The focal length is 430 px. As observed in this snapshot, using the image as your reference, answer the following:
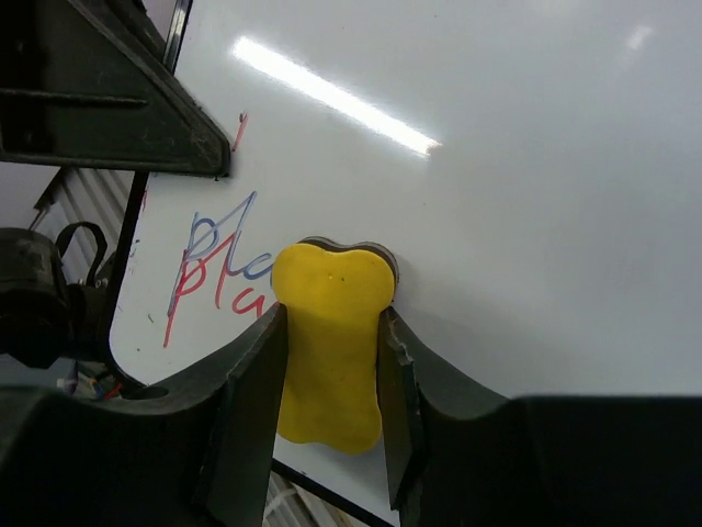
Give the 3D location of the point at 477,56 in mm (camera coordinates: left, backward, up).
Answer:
(-37, -126, 63)

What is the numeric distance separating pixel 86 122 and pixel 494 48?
0.141 m

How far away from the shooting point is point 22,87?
0.490 feet

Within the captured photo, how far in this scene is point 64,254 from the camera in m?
0.522

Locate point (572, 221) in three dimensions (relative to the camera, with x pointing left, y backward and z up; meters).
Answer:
(-0.065, -0.125, 0.014)

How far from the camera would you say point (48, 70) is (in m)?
0.152

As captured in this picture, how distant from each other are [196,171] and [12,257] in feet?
0.776

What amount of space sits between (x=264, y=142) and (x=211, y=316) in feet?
0.233

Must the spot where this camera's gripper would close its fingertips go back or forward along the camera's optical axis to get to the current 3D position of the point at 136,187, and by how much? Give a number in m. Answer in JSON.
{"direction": "forward", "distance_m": 0.019}

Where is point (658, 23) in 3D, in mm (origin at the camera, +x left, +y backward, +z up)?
(-80, -110, 64)

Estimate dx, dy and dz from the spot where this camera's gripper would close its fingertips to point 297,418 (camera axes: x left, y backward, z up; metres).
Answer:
(0.012, -0.001, -0.036)

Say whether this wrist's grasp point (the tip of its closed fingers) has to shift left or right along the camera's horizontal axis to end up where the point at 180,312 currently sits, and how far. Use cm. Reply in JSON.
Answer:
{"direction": "left", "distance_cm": 6.4}

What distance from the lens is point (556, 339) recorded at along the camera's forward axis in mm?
133

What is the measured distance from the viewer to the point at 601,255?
12.4 cm

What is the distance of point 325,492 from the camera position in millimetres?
174

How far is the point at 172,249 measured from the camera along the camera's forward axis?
0.170m

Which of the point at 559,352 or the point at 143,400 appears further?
the point at 559,352

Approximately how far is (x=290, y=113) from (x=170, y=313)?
0.310 ft

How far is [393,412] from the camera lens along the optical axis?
0.093 meters

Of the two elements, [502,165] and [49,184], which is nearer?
[502,165]

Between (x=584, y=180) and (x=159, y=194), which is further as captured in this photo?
(x=159, y=194)

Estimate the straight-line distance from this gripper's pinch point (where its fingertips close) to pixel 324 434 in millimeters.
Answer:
41

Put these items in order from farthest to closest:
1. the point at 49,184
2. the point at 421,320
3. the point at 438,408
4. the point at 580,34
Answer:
the point at 49,184, the point at 421,320, the point at 580,34, the point at 438,408

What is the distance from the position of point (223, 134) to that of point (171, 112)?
1.9 cm

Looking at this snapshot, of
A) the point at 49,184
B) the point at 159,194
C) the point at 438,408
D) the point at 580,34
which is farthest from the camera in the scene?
the point at 49,184

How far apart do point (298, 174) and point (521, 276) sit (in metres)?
0.081

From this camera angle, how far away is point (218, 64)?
14.9 centimetres
